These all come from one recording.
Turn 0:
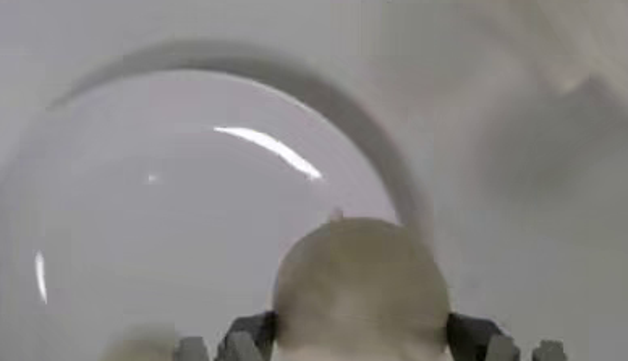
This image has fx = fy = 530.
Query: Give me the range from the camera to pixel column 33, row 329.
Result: 40.2 cm
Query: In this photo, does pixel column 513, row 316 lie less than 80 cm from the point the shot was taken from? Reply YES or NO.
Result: YES
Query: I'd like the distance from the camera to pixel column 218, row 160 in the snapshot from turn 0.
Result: 38.9 cm
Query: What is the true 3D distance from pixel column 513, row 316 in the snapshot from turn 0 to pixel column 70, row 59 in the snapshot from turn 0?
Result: 39.1 cm
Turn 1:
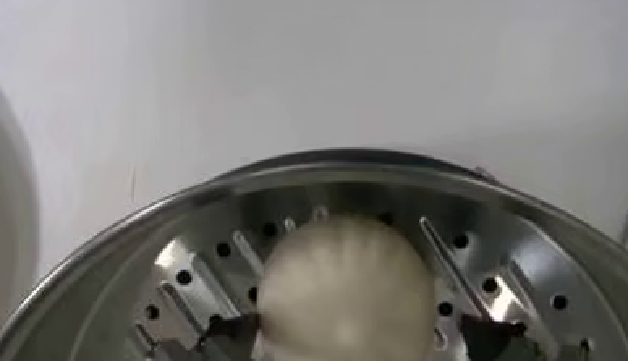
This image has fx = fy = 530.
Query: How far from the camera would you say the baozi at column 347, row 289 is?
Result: 19.7 cm
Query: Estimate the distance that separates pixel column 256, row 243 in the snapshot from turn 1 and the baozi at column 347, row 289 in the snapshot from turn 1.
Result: 6.2 cm
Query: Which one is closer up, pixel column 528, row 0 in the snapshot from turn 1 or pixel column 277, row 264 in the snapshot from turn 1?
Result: pixel column 277, row 264 in the snapshot from turn 1
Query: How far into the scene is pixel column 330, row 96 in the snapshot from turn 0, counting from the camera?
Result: 39.4 cm
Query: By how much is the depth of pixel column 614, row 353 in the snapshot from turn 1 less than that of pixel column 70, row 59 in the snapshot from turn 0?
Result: 14.8 cm
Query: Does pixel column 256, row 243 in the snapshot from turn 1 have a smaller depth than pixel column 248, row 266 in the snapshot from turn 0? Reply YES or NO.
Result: YES
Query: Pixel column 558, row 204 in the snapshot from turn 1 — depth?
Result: 37.4 cm
